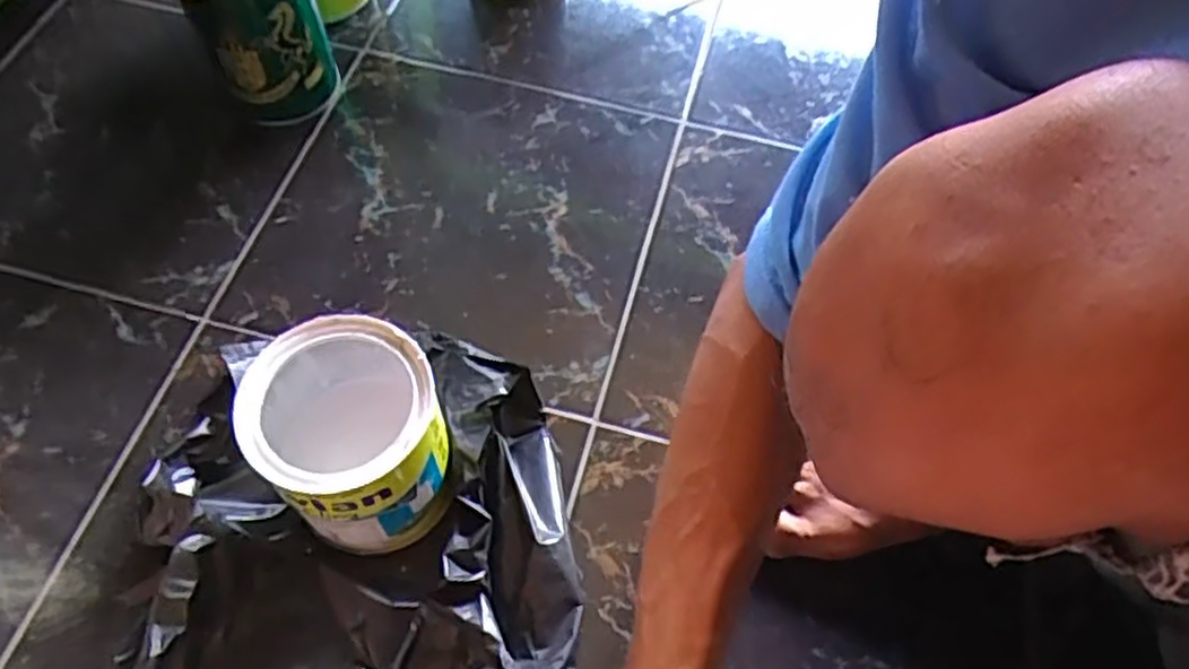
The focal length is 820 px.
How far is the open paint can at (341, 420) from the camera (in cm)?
49.9
